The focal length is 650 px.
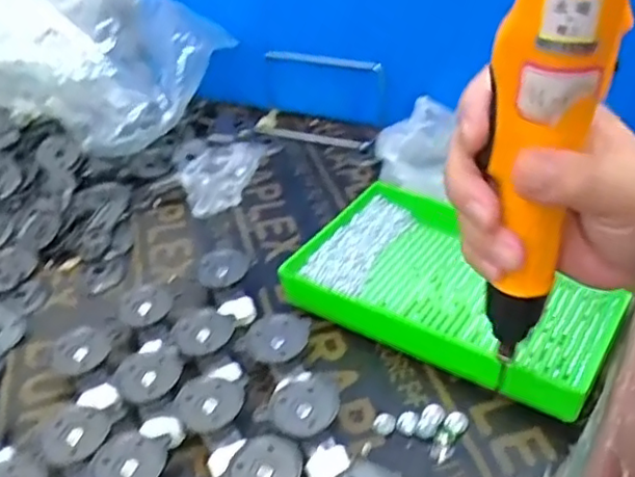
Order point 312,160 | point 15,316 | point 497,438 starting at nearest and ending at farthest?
point 497,438 → point 15,316 → point 312,160

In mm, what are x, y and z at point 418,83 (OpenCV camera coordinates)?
(116, -177, 747)

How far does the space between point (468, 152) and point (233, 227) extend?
1.266 ft

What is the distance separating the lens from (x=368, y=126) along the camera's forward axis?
2.540ft

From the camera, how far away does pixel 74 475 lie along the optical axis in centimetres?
40.9

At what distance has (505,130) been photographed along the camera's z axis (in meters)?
0.26

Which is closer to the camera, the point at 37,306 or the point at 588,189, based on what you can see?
the point at 588,189

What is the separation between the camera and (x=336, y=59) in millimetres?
742

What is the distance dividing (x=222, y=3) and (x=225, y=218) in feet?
1.05

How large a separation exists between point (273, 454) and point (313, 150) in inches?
16.41

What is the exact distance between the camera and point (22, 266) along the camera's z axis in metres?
0.61

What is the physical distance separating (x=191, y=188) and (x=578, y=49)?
497 millimetres

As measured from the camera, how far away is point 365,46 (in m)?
0.73

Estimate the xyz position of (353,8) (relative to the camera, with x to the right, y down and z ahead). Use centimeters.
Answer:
(3.9, -24.1, 69.2)

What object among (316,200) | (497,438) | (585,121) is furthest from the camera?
(316,200)

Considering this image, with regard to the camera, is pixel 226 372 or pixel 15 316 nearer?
pixel 226 372

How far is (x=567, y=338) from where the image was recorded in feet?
1.52

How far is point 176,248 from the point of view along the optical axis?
0.62 meters

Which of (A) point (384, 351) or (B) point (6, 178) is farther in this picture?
(B) point (6, 178)

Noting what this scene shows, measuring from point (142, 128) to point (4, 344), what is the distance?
0.851ft

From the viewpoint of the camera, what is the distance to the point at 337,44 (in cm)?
76.1

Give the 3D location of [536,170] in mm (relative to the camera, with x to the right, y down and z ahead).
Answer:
(84, -26, 246)

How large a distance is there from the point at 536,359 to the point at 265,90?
48.5 cm
